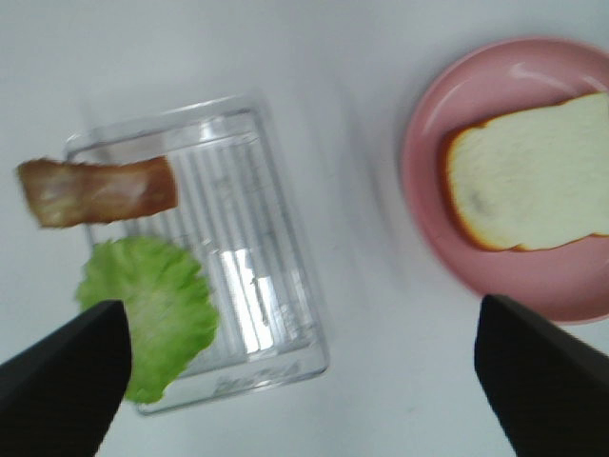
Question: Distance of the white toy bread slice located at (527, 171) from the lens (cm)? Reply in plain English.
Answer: 32.9 cm, roughly.

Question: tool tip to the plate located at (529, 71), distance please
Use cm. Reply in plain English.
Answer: Approximately 30.9 cm.

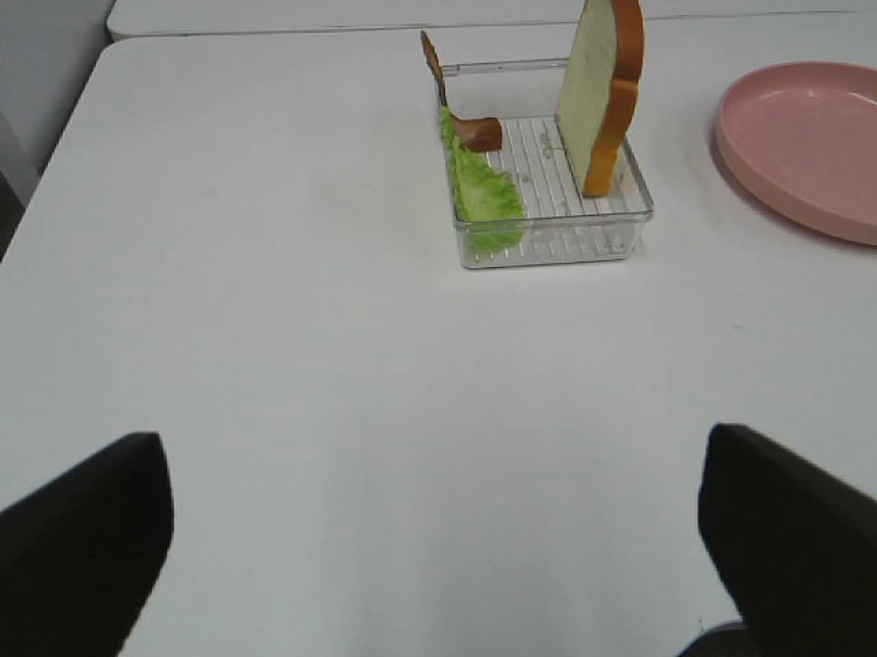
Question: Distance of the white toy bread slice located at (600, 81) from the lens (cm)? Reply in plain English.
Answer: 47.1 cm, roughly.

